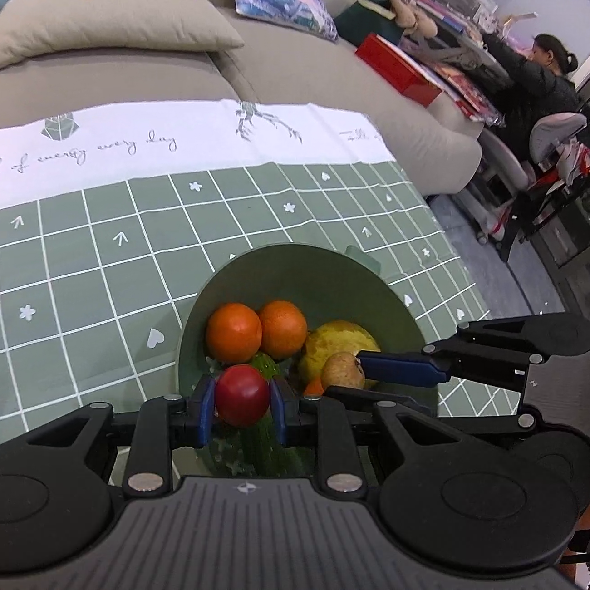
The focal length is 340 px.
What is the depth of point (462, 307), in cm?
40.0
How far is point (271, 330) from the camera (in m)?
0.247
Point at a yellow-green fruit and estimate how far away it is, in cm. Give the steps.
Position in the image: (334, 336)
Edge pixels: (300, 360), (367, 331)
Apparent span = sqrt((367 - 300)^2 + (360 - 331)^2) = 73 px
Physical span ≈ 5.6 cm
Depth = focal length * physical span / apparent span = 340 * 5.6 / 73 = 26.1 cm
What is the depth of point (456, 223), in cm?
129.5
